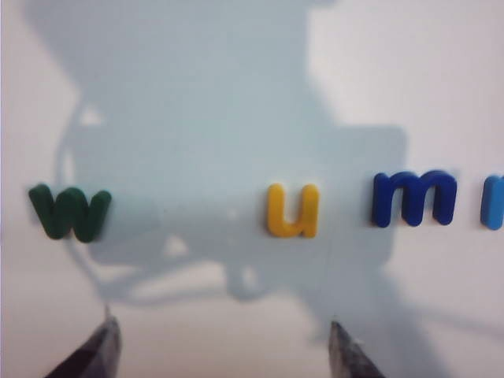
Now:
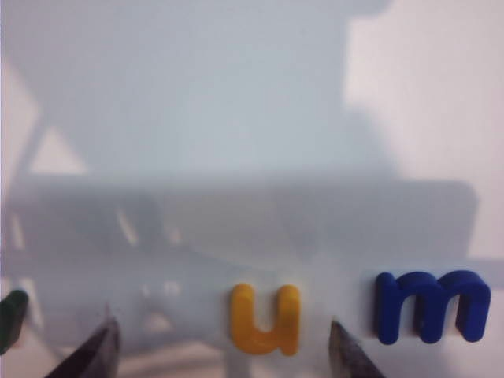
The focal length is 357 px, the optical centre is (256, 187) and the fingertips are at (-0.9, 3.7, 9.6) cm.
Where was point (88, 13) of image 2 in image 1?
out of view
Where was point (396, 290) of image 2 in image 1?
[389, 185]
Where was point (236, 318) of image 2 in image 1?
[271, 209]
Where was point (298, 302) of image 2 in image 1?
[317, 195]
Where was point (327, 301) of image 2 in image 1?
[336, 196]
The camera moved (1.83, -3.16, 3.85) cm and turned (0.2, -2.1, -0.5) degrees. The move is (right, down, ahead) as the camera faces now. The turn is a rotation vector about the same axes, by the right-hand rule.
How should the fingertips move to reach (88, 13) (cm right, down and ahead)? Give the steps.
Same point in image 1: out of view, so can't triangulate
Estimated depth ≈ 8.9 cm
Right of the camera = (x - centre x) × depth / focal length = (88 - 256) × 8.9 / 357 = -4.2 cm
Down from the camera = (y - centre y) × depth / focal length = (13 - 187) × 8.9 / 357 = -4.3 cm
Offset = (right, down, depth) - fingertips = (-4.2, -4.3, 8.9) - (-0.9, 3.7, 9.6) = (-3.3, -8.0, -0.7) cm
If I closed now, would that point be between the fingertips? no
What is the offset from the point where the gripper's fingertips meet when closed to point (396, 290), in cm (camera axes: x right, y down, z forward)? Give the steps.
Same point in image 1: (389, 185)
Lens distortion: small
With the camera's turn undone = (389, 185) rotated by (-0.2, 2.1, 0.5) degrees = (404, 187)
Parallax in y = 187 - 290 = -103 px
Pixels from centre = 187 - 187 = 0 px
Depth = (focal length × move down - pixels from centre × move ahead) / parallax = (357 × (-3.16) - 0 × 3.85) / (-103) = (-1128.12 - 0) / (-103) = -1128.12 / (-103) = 11.0 cm
Right of the camera = (x - centre x) × depth / focal length = (396 - 256) × 11.0 / 357 = 4.3 cm
Down from the camera = (y - centre y) × depth / focal length = (290 - 187) × 11.0 / 357 = 3.2 cm
Offset = (right, down, depth) - fingertips = (4.3, 3.2, 11.0) - (-0.9, 3.7, 9.6) = (5.2, -0.5, 1.4) cm
If I closed now, would that point be between the fingertips? no
